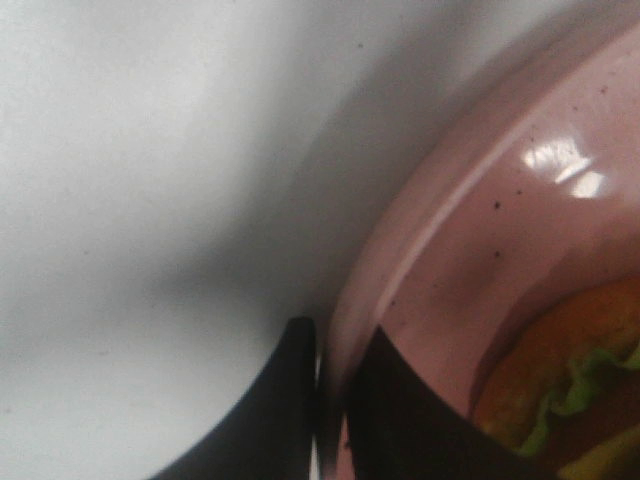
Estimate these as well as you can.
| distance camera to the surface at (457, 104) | 10.6 centimeters |
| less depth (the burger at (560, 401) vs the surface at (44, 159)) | the surface at (44, 159) |
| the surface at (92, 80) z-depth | 8.6 centimeters |
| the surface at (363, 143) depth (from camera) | 10.4 centimeters |
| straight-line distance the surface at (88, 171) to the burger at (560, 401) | 11.9 centimeters |
